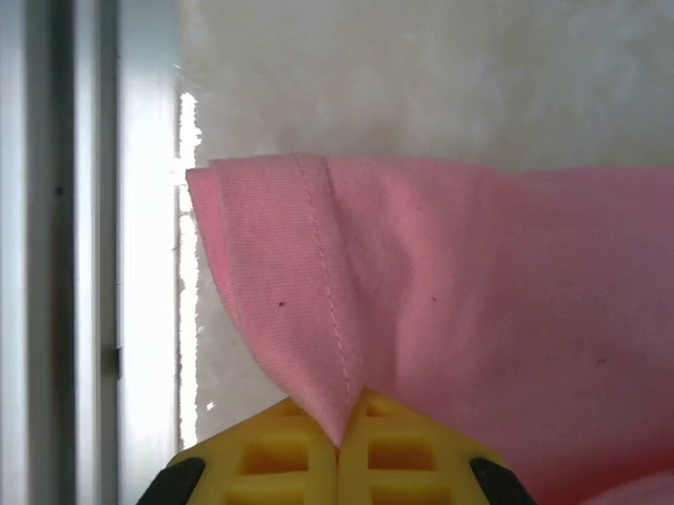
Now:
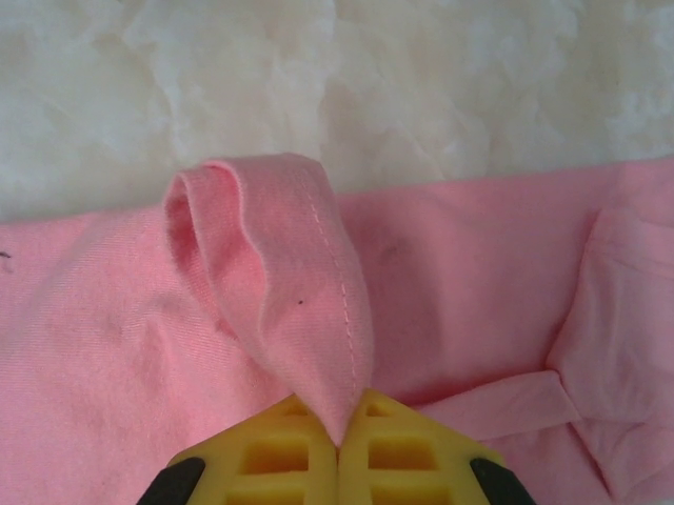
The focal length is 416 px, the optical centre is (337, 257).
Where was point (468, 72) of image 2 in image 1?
out of view
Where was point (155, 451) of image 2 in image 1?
out of view
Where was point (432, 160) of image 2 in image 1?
out of view
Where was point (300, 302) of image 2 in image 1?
moved
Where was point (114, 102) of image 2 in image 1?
out of view
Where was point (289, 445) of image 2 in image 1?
on the gripper
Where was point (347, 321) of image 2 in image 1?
moved
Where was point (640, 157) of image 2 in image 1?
out of view
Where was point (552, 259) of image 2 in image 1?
out of view
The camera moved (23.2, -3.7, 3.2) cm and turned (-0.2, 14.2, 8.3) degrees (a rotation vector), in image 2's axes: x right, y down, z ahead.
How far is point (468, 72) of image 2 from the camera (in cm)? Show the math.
Match in image 1: out of view, so can't triangulate
Depth by eye ≈ 17.5 cm
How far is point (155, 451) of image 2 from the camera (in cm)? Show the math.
Match in image 1: out of view, so can't triangulate
Depth by eye ≈ 13.6 cm
